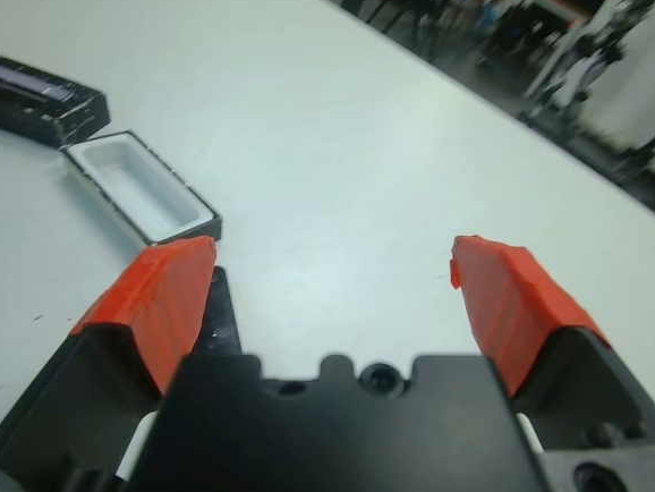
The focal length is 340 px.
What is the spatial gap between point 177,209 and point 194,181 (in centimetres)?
4.8

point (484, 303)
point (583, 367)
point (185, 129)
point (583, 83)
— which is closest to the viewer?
point (583, 367)

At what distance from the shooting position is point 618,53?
8.053 ft

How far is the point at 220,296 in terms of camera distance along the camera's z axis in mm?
191

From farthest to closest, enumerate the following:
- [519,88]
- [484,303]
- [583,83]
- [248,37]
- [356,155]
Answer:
[519,88] > [583,83] > [248,37] > [356,155] > [484,303]

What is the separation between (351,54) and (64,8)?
0.376 meters

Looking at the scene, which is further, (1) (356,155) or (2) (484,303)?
(1) (356,155)

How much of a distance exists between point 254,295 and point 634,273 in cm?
42.5

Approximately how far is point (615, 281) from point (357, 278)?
11.94 inches

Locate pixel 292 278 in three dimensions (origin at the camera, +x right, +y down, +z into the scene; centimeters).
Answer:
(-2.4, 2.3, 23.3)

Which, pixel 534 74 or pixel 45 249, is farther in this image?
pixel 534 74

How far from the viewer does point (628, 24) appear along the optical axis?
7.562 feet

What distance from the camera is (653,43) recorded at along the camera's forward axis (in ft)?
8.447

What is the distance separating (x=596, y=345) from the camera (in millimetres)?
64

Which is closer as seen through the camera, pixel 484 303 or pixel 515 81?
pixel 484 303

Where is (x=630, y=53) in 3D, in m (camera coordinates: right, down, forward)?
(2.393, -1.517, 2.697)

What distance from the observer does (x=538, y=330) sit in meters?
0.073

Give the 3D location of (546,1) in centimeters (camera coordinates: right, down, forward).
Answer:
(185.4, -206.0, 296.3)

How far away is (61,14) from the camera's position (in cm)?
39.0

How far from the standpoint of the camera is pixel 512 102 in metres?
2.996

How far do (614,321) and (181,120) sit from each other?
0.443 metres

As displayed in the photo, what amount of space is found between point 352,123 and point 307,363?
307mm

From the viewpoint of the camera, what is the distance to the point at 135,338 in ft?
0.233
